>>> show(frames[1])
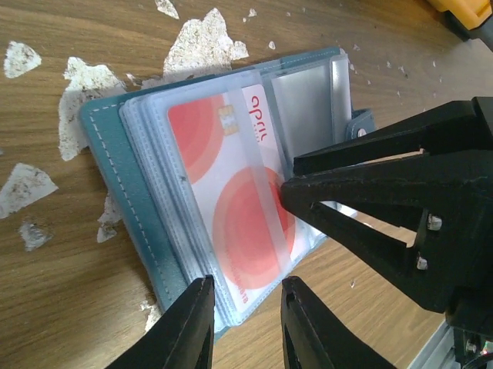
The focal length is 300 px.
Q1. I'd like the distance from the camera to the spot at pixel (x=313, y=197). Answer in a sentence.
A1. The depth of the spot at pixel (x=313, y=197) is 12.9 cm.

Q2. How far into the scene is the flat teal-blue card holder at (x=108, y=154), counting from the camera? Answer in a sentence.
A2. The camera's distance to the flat teal-blue card holder at (x=108, y=154) comes out to 9.8 cm.

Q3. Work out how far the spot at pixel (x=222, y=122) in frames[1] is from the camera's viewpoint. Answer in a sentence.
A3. The distance from the camera to the spot at pixel (x=222, y=122) in frames[1] is 11.7 cm.

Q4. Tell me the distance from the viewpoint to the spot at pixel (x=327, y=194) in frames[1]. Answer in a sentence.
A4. Seen from the camera, the spot at pixel (x=327, y=194) in frames[1] lies at a depth of 12.3 cm.

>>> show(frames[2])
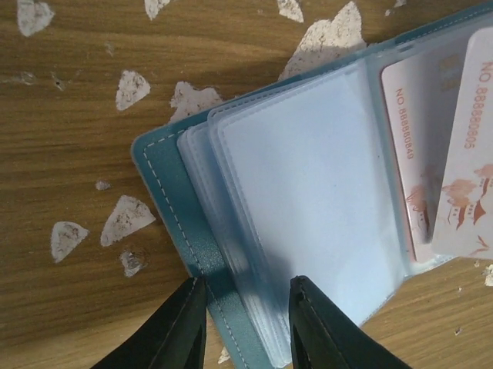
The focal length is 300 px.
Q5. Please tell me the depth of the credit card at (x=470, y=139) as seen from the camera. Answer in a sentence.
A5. The camera sees the credit card at (x=470, y=139) at a depth of 9.6 cm.

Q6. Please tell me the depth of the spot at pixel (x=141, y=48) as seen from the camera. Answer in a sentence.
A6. The camera is separated from the spot at pixel (x=141, y=48) by 8.4 cm.

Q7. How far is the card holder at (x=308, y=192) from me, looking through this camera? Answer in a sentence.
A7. In this image, the depth of the card holder at (x=308, y=192) is roughly 9.1 cm.

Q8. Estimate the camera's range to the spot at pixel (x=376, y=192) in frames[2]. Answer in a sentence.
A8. The camera's distance to the spot at pixel (x=376, y=192) in frames[2] comes out to 10.7 cm.

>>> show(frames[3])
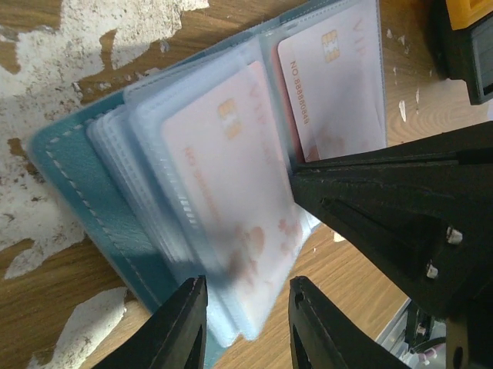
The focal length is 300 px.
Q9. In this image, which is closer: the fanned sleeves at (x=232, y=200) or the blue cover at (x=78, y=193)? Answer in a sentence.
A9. In the comparison between the fanned sleeves at (x=232, y=200) and the blue cover at (x=78, y=193), the closer to the camera is the blue cover.

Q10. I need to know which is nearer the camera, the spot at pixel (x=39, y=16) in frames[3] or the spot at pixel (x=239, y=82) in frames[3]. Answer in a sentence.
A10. Comparing how far the spot at pixel (x=39, y=16) in frames[3] and the spot at pixel (x=239, y=82) in frames[3] are from the camera, the nearer is the spot at pixel (x=39, y=16) in frames[3].

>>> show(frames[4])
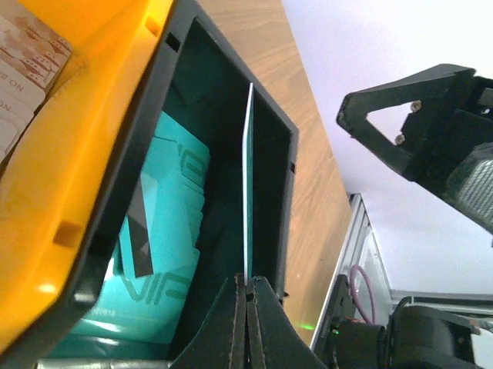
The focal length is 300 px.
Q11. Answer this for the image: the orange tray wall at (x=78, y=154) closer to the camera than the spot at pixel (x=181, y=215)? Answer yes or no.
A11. yes

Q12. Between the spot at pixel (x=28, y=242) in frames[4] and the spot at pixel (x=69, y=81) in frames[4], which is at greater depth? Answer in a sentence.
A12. Checking the spot at pixel (x=28, y=242) in frames[4] against the spot at pixel (x=69, y=81) in frames[4], the farther from the camera turns out to be the spot at pixel (x=69, y=81) in frames[4].

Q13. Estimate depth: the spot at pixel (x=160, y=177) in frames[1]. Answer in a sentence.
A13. The distance from the camera to the spot at pixel (x=160, y=177) in frames[1] is 10.4 cm.

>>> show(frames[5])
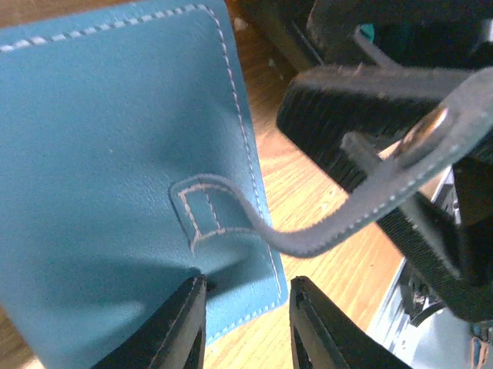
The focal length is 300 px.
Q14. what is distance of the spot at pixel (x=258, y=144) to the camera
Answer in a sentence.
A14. Looking through the camera, the spot at pixel (x=258, y=144) is about 15.2 cm away.

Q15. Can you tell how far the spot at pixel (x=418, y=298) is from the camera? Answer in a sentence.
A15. The camera is separated from the spot at pixel (x=418, y=298) by 32.3 cm.

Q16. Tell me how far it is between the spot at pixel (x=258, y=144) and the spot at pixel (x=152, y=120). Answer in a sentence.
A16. The Euclidean distance from the spot at pixel (x=258, y=144) to the spot at pixel (x=152, y=120) measures 7.9 cm.

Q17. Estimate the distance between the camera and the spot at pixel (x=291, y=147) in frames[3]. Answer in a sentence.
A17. The spot at pixel (x=291, y=147) in frames[3] sits 12.9 cm from the camera.

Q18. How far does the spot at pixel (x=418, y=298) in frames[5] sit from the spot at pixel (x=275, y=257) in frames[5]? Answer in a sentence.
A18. The direct distance between the spot at pixel (x=275, y=257) in frames[5] and the spot at pixel (x=418, y=298) in frames[5] works out to 28.9 cm.

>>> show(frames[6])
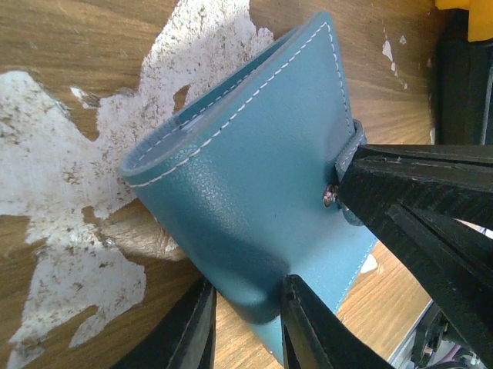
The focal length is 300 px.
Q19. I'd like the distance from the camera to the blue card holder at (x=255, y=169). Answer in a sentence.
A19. The blue card holder at (x=255, y=169) appears at a camera distance of 7.4 cm.

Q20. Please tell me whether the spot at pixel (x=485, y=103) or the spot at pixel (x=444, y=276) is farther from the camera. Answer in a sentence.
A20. For the spot at pixel (x=485, y=103) versus the spot at pixel (x=444, y=276), the deeper object is the spot at pixel (x=485, y=103).

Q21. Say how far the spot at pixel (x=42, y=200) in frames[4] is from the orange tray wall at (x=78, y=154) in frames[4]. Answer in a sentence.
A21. The distance from the spot at pixel (x=42, y=200) in frames[4] to the orange tray wall at (x=78, y=154) in frames[4] is 1.7 cm.

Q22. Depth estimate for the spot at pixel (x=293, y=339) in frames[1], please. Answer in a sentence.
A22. The camera sees the spot at pixel (x=293, y=339) in frames[1] at a depth of 8.3 cm.

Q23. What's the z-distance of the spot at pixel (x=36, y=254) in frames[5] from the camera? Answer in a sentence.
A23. From where the picture was taken, the spot at pixel (x=36, y=254) in frames[5] is about 7.5 cm away.

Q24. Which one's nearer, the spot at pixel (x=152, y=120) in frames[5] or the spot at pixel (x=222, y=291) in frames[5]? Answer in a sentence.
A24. Comparing how far the spot at pixel (x=152, y=120) in frames[5] and the spot at pixel (x=222, y=291) in frames[5] are from the camera, the nearer is the spot at pixel (x=152, y=120) in frames[5].

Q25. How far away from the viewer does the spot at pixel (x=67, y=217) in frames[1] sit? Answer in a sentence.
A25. Along the camera's viewing axis, the spot at pixel (x=67, y=217) in frames[1] is 9.6 cm out.

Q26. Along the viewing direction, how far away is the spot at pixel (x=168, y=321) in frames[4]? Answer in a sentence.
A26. The camera's distance to the spot at pixel (x=168, y=321) in frames[4] comes out to 18.5 cm.

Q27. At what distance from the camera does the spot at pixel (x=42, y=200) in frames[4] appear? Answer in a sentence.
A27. The image puts the spot at pixel (x=42, y=200) in frames[4] at a depth of 8.8 cm.

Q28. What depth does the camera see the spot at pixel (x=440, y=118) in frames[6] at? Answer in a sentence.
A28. The depth of the spot at pixel (x=440, y=118) in frames[6] is 22.8 cm.

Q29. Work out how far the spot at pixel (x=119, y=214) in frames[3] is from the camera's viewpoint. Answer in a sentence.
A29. The depth of the spot at pixel (x=119, y=214) in frames[3] is 8.1 cm.

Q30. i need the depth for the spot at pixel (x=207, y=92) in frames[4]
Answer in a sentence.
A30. From where the picture was taken, the spot at pixel (x=207, y=92) in frames[4] is about 19.0 cm away.

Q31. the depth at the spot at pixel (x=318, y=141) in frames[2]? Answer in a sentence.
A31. The spot at pixel (x=318, y=141) in frames[2] lies at roughly 9.0 cm from the camera.

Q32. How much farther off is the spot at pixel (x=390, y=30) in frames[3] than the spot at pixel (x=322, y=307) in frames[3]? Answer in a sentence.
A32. The camera's distance to the spot at pixel (x=390, y=30) in frames[3] is greater than its distance to the spot at pixel (x=322, y=307) in frames[3] by 12.9 cm.

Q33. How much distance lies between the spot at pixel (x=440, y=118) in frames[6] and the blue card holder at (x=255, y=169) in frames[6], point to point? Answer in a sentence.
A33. Taking depth into account, the spot at pixel (x=440, y=118) in frames[6] and the blue card holder at (x=255, y=169) in frames[6] are 21.9 cm apart.

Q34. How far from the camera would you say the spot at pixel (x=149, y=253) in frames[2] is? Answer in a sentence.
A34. The spot at pixel (x=149, y=253) in frames[2] appears at a camera distance of 9.6 cm.

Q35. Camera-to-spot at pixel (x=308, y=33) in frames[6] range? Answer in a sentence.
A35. From the lens, the spot at pixel (x=308, y=33) in frames[6] is about 7.8 cm away.

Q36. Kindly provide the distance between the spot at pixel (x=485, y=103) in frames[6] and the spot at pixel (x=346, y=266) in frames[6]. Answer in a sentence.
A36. The actual distance between the spot at pixel (x=485, y=103) in frames[6] and the spot at pixel (x=346, y=266) in frames[6] is close to 14.1 cm.

